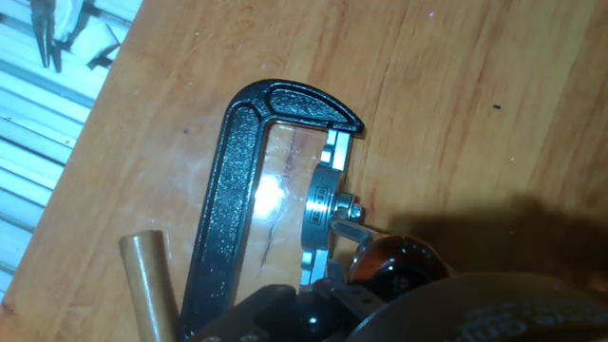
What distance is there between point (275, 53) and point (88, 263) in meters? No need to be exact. 0.28
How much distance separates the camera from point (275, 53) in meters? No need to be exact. 0.43
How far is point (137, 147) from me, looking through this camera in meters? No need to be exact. 0.43
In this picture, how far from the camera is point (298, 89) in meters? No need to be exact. 0.41
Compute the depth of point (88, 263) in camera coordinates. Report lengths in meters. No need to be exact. 0.42
